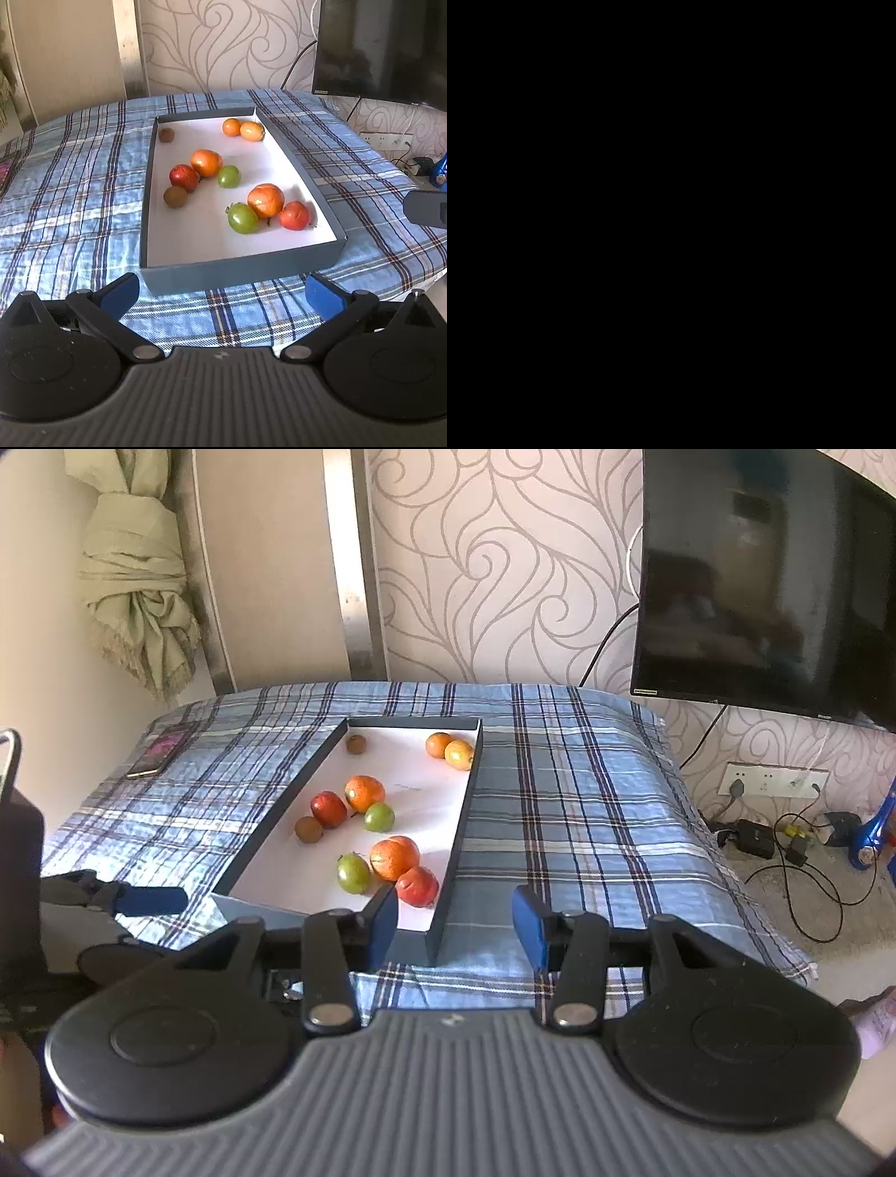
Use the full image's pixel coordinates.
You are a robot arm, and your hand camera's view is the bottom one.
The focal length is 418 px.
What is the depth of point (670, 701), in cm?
72.8
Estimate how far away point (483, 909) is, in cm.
30.3
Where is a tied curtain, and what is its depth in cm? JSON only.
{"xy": [140, 594], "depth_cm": 56.1}
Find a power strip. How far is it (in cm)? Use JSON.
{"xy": [774, 780], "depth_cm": 78.3}
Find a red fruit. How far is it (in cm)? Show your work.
Location: (416, 887)
Endpoints: (398, 878), (437, 895)
Size in pixels = sqrt((437 - 398)**2 + (895 - 878)**2) = 43 px
Physical size ~ 3.1 cm
Distance from the camera = focal length * physical size / size in pixels = 418 * 3.1 / 43 = 30.1 cm
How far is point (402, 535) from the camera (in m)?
0.622
